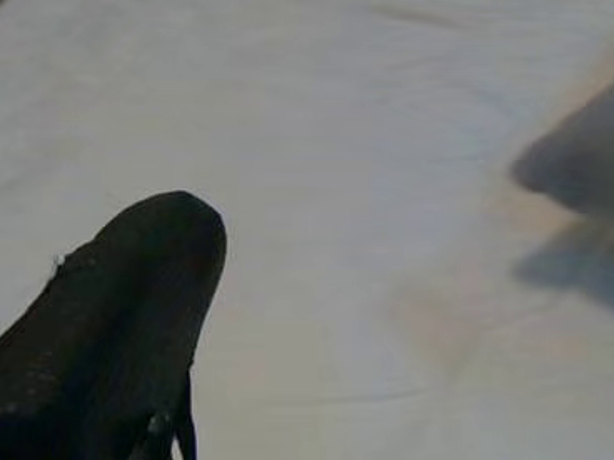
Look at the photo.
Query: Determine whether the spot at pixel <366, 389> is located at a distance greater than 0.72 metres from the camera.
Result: No
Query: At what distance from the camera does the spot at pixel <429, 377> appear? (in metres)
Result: 0.301 metres
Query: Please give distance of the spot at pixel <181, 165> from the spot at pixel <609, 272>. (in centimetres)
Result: 28.1 centimetres
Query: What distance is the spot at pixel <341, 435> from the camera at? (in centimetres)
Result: 28.9 centimetres
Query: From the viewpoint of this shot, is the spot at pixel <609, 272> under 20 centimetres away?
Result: No
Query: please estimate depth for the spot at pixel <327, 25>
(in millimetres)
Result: 604 millimetres
